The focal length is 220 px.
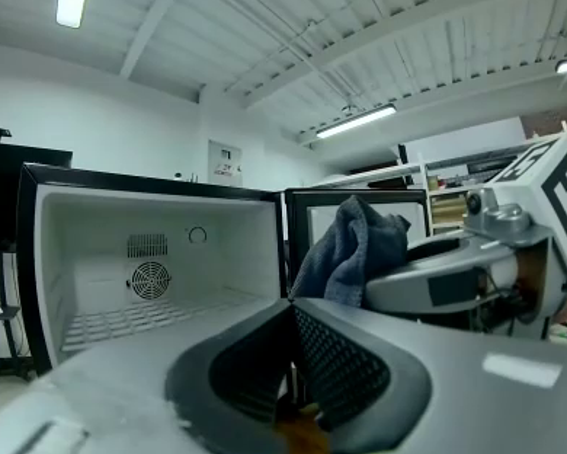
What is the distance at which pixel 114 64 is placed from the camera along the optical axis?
1.559m

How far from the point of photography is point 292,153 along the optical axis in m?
3.572

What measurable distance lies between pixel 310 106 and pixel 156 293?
3180 mm

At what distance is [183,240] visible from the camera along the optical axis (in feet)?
1.661

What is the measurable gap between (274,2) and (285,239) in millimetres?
1961

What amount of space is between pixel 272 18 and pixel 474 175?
9.662 feet

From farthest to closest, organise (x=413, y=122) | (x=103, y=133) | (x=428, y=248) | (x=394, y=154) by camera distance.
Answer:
1. (x=394, y=154)
2. (x=413, y=122)
3. (x=103, y=133)
4. (x=428, y=248)

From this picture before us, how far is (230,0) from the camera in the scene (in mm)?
1040

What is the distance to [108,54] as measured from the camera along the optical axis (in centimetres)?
141.9

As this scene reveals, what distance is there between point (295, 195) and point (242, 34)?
2.092 m

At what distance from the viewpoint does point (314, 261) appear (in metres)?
0.161

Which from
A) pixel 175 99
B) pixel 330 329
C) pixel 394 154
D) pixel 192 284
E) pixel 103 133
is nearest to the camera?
pixel 330 329

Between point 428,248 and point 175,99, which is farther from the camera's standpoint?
point 175,99

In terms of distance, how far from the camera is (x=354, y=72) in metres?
2.122

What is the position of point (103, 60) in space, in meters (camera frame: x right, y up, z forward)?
(-1.872, 1.608, 1.466)

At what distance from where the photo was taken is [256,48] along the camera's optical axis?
175.5 cm

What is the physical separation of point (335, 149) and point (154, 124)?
9.847 ft

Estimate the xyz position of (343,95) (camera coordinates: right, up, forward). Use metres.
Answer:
(0.801, 1.703, 2.484)

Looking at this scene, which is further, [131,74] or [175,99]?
[175,99]

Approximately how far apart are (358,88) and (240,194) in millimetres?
2928

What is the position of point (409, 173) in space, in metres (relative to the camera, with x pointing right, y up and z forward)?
(1.825, 0.721, 2.850)

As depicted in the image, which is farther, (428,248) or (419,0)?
(419,0)

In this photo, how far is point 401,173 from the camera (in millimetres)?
2877
